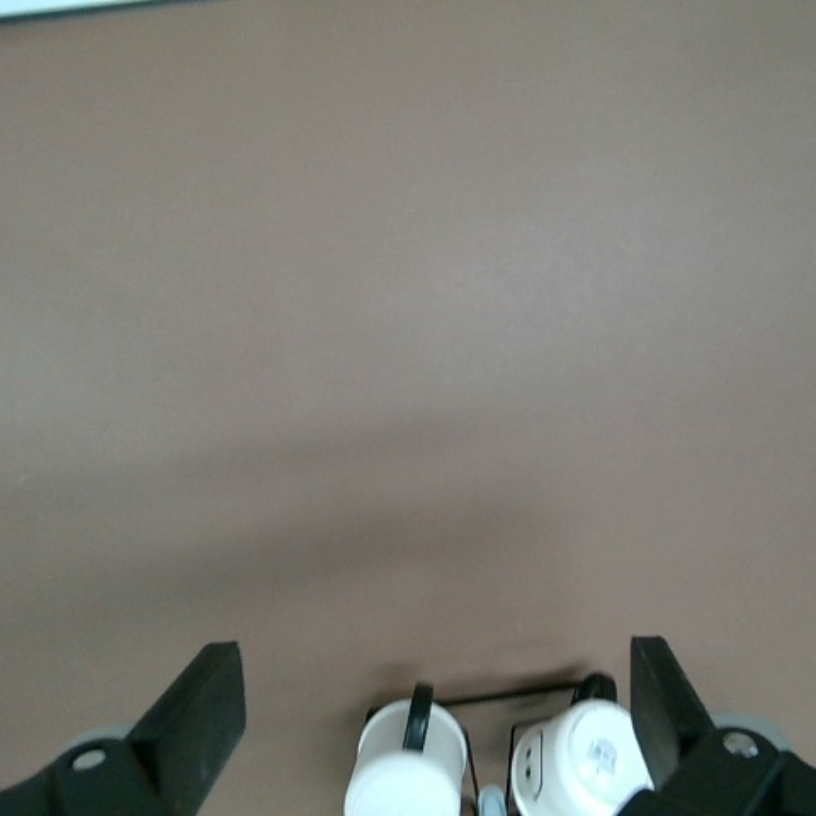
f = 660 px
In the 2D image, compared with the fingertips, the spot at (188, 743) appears lower.
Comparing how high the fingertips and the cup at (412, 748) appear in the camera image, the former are higher.
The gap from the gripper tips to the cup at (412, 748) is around 15.6 inches.
